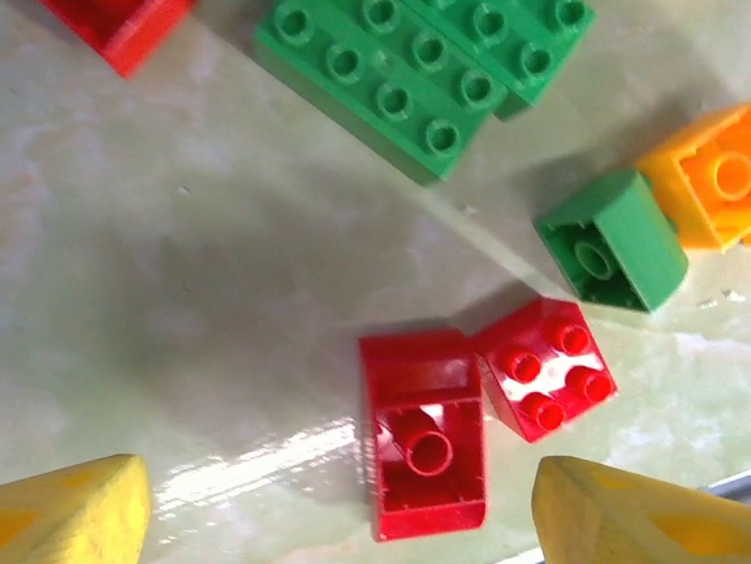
the upside-down red brick at (423, 434) range from camera: 141 mm.
approach-axis distance from the jaw tips to the studded red brick at (547, 369): 53 mm.
sideways move to the studded red brick at (547, 369): Right by 61 mm.
sideways offset of the upside-down red brick at (423, 434) from fingertips: Right by 23 mm.
